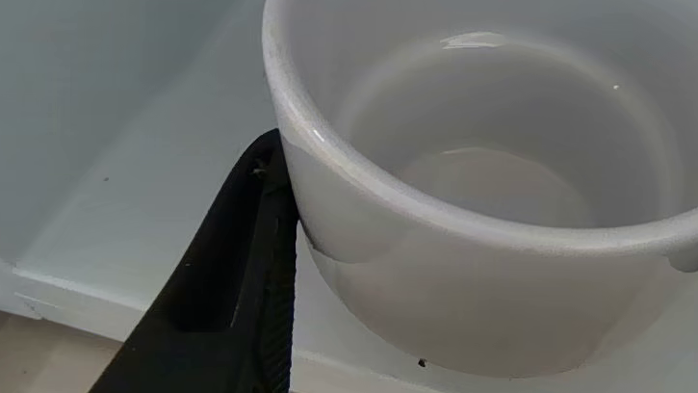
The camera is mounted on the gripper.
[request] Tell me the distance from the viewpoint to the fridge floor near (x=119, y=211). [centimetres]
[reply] 19.2 centimetres.
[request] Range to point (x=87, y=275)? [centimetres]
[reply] 18.2 centimetres.
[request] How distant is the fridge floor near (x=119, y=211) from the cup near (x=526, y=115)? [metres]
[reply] 0.122 metres.
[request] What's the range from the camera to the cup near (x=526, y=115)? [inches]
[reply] 5.0 inches.
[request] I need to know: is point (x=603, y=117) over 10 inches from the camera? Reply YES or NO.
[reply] NO.
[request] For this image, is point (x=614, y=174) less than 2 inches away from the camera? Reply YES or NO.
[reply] NO.
